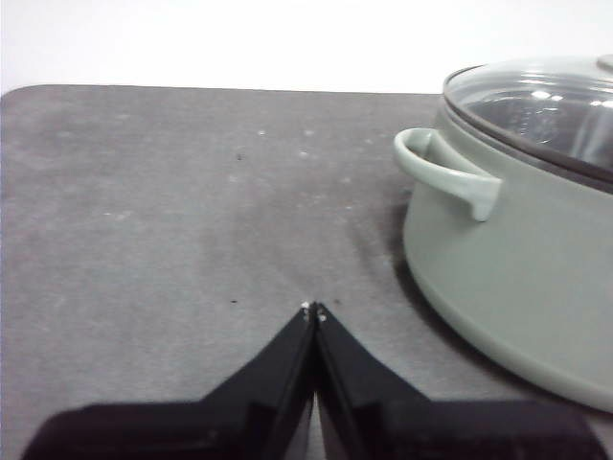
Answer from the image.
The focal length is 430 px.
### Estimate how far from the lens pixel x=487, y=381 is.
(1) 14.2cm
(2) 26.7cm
2

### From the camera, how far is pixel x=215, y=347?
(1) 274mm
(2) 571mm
1

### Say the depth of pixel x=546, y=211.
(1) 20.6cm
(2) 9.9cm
1

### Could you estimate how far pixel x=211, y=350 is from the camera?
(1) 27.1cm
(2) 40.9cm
1

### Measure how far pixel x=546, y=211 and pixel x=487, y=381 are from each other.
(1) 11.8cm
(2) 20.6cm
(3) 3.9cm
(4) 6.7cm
1

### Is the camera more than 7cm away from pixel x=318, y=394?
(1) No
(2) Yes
2

